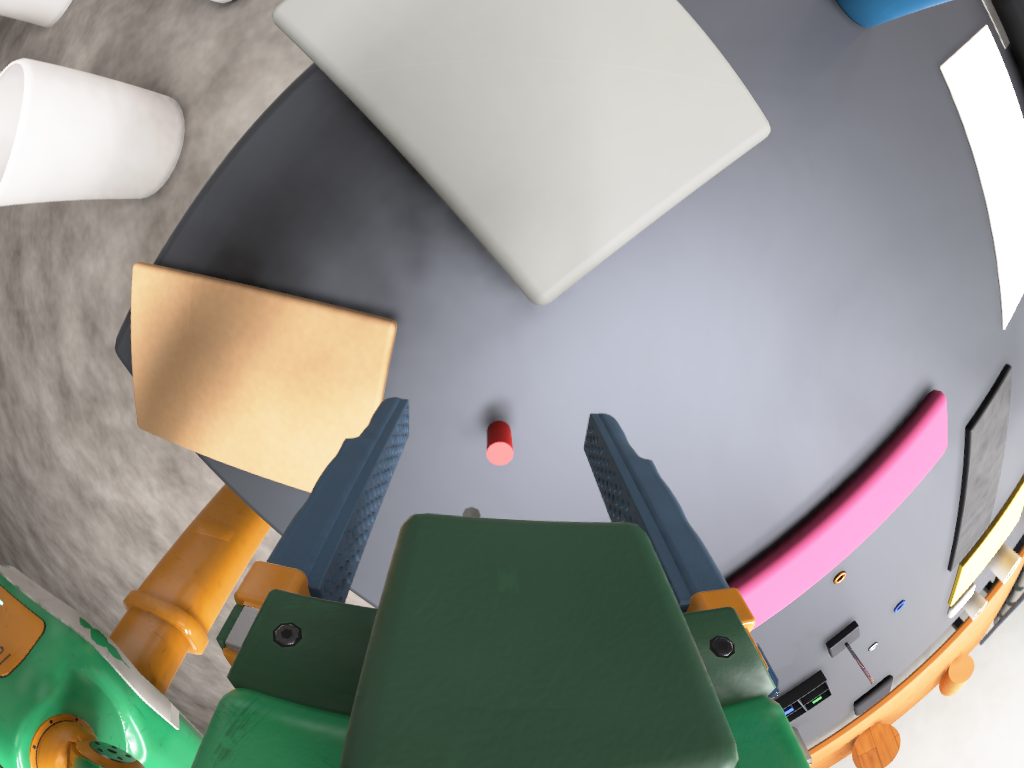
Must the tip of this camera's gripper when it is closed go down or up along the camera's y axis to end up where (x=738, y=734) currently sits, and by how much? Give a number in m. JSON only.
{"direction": "down", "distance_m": 0.030}

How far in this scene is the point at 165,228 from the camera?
3.045 ft

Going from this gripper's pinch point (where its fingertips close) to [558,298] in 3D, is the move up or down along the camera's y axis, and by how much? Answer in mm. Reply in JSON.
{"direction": "up", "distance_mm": 68}

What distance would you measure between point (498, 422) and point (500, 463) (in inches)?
1.22

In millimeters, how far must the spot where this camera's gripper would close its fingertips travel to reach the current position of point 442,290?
108

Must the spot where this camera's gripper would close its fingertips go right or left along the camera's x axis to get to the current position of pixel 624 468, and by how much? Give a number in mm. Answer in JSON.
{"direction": "right", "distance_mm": 41}

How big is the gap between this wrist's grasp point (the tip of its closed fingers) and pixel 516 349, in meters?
0.095

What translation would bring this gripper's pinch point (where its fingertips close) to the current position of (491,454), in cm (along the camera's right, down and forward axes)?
(-0.7, 2.6, 7.7)

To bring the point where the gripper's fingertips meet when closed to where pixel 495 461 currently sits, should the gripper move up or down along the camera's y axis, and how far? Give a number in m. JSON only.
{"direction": "down", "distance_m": 0.030}

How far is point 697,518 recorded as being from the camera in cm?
31.2

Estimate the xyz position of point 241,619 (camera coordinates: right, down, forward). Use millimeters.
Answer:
(-48, 42, 54)

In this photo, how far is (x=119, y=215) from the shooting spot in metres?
0.883

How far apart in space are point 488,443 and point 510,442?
13 millimetres

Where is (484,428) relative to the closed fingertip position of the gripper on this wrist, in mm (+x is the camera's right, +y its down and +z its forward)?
(-13, 13, 105)

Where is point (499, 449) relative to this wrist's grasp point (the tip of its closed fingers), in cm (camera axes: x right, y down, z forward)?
(-0.2, 2.2, 7.7)

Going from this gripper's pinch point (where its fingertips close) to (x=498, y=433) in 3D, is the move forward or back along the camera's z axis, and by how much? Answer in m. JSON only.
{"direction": "forward", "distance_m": 0.085}

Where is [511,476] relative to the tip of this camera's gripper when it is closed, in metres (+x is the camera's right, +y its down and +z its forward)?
(0.005, 0.048, 0.118)

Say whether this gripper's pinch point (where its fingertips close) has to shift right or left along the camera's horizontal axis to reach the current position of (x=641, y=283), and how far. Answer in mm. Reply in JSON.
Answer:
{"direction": "right", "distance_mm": 86}

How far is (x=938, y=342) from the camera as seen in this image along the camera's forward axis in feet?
0.888
